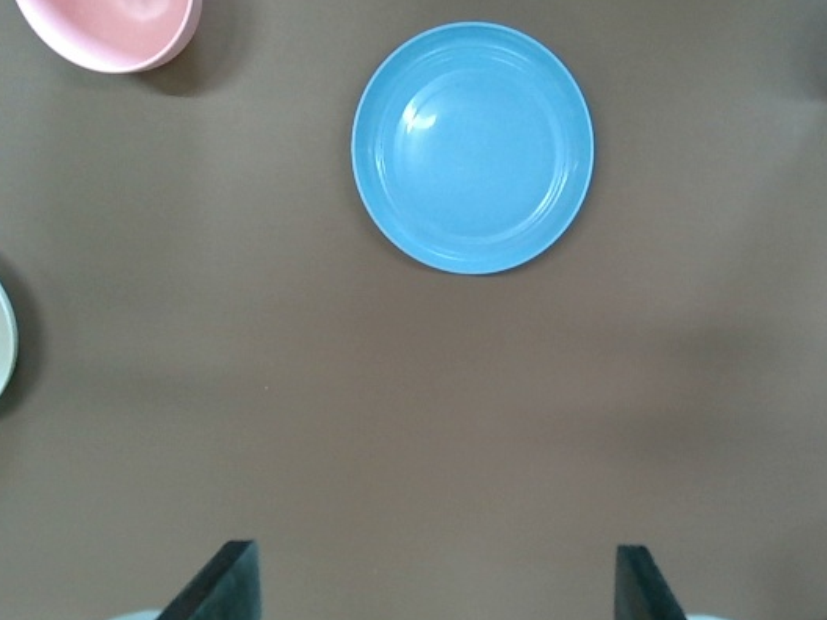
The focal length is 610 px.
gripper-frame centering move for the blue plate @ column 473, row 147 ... Right: 6 millimetres / up: 180 millimetres.
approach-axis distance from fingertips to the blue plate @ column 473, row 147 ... 375 millimetres.
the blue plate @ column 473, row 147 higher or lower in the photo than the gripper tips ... Higher.
